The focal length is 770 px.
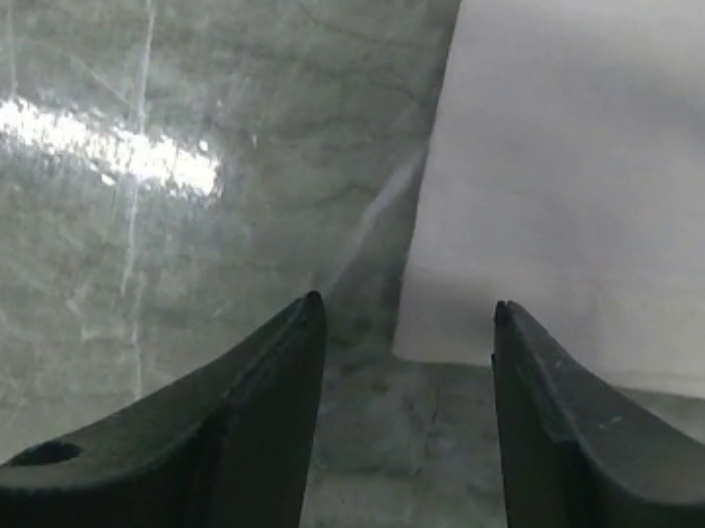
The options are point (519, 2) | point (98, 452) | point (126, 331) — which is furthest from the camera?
point (126, 331)

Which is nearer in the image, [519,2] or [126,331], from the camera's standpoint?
[519,2]

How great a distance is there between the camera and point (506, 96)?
13.9 cm

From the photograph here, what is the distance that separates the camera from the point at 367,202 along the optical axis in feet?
0.481

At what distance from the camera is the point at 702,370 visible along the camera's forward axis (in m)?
0.159

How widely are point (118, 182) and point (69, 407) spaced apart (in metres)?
0.049

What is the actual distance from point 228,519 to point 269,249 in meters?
0.068

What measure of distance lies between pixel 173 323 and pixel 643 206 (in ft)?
0.313

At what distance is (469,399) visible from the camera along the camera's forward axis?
16.1 centimetres

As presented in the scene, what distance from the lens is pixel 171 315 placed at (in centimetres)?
15.5

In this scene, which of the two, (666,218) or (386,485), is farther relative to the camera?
(386,485)

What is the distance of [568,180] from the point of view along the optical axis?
0.145 m

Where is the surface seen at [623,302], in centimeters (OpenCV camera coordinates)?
(5.6, 0.8, 15.3)

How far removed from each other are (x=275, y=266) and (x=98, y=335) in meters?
0.037

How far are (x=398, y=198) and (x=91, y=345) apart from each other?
0.067 meters

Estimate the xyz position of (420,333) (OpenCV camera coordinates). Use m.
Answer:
(0.014, 0.014, 0.156)

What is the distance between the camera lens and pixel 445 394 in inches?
6.32

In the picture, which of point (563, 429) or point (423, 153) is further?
point (423, 153)

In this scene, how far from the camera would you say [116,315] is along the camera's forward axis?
0.508ft

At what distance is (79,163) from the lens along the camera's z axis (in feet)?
0.475

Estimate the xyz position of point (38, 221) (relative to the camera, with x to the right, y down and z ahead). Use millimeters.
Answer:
(-58, -8, 149)

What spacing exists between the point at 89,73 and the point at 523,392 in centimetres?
9.4

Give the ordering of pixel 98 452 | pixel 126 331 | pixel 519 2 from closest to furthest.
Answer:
pixel 98 452 → pixel 519 2 → pixel 126 331
